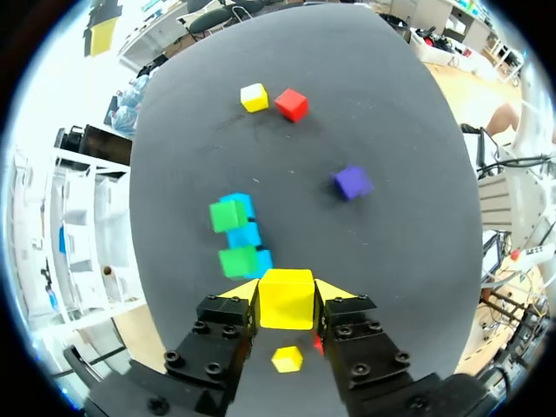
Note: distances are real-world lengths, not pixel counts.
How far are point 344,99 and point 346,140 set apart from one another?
0.228ft

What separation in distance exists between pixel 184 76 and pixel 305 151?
14.73 inches

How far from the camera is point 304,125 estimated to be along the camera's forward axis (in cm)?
23.1

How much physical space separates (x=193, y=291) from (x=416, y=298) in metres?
0.348

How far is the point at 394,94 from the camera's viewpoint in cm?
20.3

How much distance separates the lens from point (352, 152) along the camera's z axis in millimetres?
216

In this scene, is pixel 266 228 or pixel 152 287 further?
pixel 152 287

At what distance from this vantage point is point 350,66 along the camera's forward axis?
0.716 ft

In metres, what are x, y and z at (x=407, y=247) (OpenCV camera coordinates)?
(0.155, 0.045, 0.196)

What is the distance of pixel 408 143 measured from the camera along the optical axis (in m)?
0.199

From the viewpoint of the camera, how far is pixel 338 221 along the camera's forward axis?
0.714 feet

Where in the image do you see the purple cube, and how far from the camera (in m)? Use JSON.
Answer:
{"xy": [354, 182], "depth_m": 0.186}

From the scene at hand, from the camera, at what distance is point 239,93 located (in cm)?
25.7

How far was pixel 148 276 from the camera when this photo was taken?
288 mm

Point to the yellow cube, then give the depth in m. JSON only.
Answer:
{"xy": [287, 301], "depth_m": 0.097}

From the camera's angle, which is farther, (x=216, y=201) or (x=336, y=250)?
(x=216, y=201)

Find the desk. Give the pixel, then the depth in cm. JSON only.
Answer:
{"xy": [391, 104], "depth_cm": 20.4}

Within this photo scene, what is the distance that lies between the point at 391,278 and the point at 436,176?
0.154 meters

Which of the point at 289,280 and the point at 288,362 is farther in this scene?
the point at 288,362

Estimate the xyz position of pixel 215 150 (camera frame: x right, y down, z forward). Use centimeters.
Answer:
(-11.0, -9.6, 25.9)
